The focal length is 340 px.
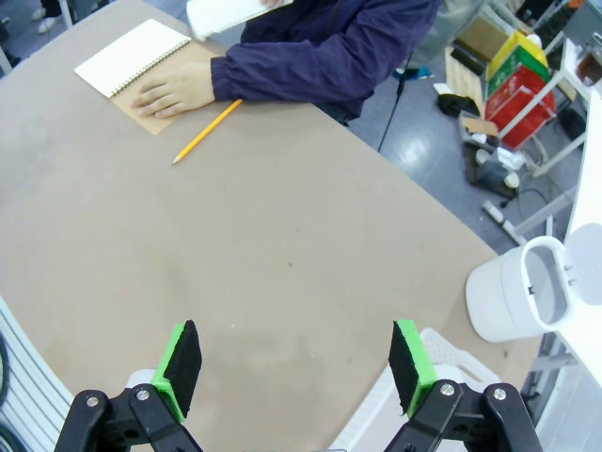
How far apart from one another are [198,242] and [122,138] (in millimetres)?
227

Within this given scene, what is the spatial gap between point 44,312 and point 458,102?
2.230 meters

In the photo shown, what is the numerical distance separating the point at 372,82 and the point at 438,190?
4.108ft

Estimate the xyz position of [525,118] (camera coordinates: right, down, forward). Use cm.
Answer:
(136.7, -71.3, 168.4)

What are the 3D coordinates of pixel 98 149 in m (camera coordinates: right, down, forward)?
(-0.330, -0.141, 0.480)

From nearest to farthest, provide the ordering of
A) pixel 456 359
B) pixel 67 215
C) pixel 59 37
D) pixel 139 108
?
1. pixel 456 359
2. pixel 67 215
3. pixel 139 108
4. pixel 59 37

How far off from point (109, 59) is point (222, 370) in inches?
23.94

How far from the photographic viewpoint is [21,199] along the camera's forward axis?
0.426 meters

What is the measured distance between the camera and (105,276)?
418 millimetres

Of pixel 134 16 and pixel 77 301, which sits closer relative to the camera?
pixel 77 301

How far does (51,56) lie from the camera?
533 millimetres

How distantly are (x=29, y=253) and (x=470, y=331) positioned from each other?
2.276ft

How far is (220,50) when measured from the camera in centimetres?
59.2

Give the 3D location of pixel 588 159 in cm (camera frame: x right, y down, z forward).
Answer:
(88.2, -23.2, 76.4)

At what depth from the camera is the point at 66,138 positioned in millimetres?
476

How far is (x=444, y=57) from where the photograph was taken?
213.4cm

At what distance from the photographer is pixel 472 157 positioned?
179.7 cm

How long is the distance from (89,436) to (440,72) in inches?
99.46

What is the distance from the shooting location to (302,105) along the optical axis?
57.5 centimetres

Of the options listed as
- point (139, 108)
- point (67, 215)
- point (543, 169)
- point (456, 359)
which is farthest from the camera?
point (543, 169)

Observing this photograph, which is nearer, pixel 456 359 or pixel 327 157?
pixel 456 359

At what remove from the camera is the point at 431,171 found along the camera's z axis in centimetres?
169.9

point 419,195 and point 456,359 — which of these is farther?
point 419,195
